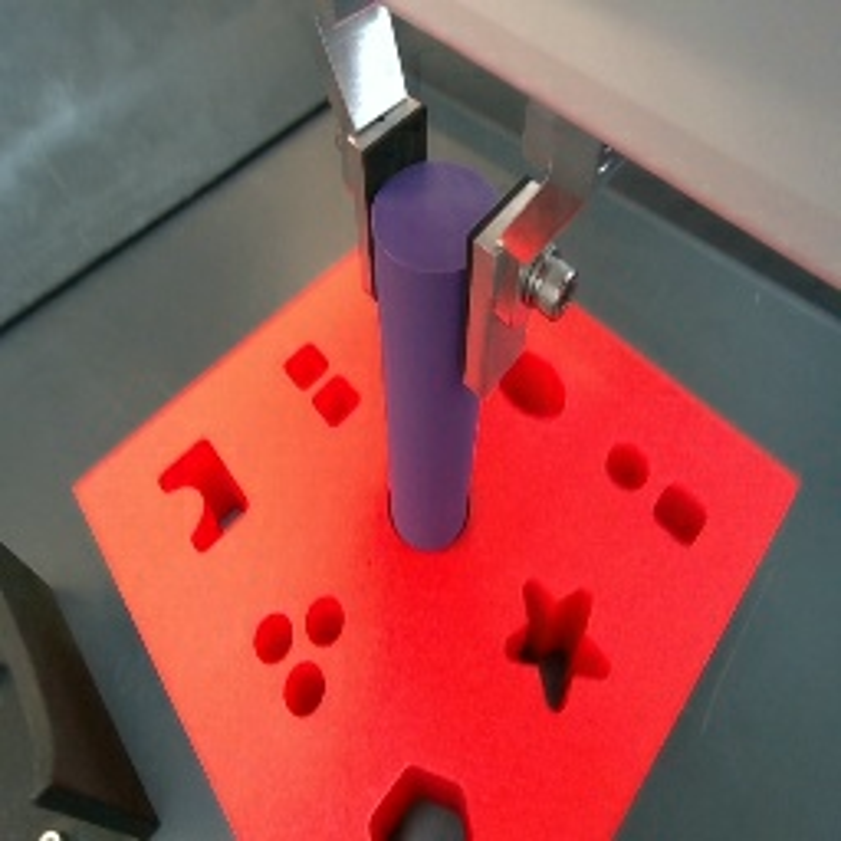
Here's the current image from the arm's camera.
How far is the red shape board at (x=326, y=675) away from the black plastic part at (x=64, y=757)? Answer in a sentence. The Euclidean distance from the red shape board at (x=326, y=675) to the black plastic part at (x=64, y=757) measures 3.6 inches.
